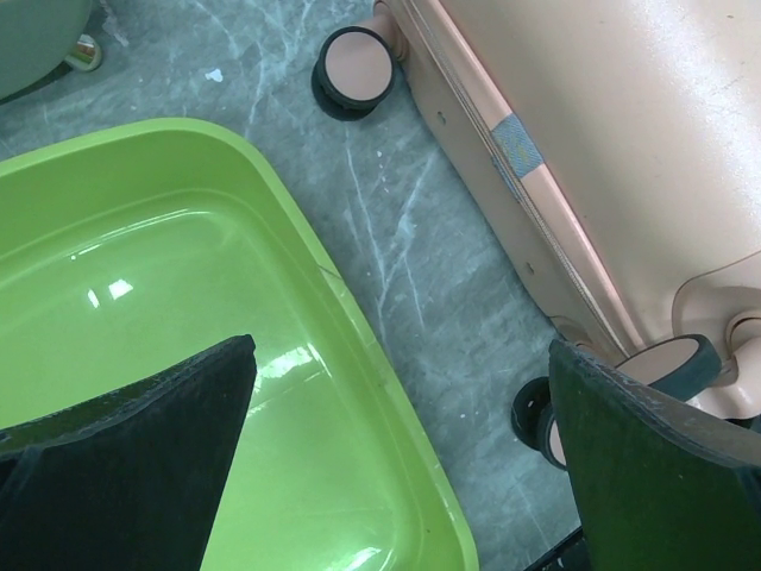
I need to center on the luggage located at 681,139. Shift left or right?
Right
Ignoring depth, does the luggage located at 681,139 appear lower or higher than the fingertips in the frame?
Higher
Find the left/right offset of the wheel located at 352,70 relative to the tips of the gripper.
Left by 4.3 centimeters
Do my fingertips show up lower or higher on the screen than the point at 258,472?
Higher
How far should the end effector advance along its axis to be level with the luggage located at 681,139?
Around 9.6 centimeters
